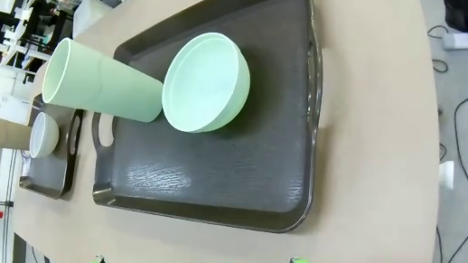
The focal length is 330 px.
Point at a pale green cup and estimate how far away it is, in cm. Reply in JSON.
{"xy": [100, 84], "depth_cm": 38.7}
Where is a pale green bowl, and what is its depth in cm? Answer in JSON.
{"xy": [207, 82], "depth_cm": 40.1}
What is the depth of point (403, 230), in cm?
22.8
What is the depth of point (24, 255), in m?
3.626
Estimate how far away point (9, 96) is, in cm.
386.7
